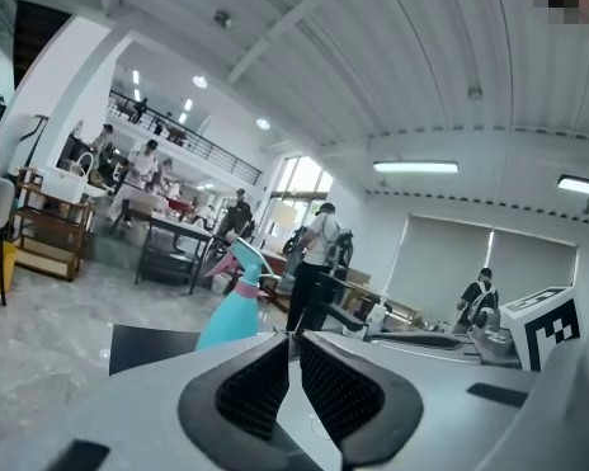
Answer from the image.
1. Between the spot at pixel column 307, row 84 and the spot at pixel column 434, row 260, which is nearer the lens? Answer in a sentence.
Comparing the spot at pixel column 434, row 260 and the spot at pixel column 307, row 84, the smaller distance from the camera belongs to the spot at pixel column 307, row 84.
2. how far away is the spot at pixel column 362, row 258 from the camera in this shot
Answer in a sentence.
The depth of the spot at pixel column 362, row 258 is 4.37 m.
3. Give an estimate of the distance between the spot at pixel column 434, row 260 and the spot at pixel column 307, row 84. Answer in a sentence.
The direct distance between the spot at pixel column 434, row 260 and the spot at pixel column 307, row 84 works out to 3.78 m.
